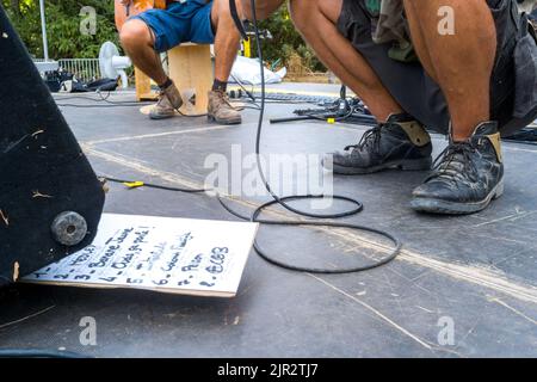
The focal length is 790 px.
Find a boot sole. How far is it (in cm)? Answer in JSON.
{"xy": [387, 166], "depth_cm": 169.7}
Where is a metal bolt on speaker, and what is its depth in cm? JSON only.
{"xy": [69, 228], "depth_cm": 104.4}
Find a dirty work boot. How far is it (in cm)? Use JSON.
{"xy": [387, 148], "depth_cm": 168.1}
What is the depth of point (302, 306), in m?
1.10
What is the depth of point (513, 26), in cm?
143.8
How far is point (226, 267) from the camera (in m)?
1.11
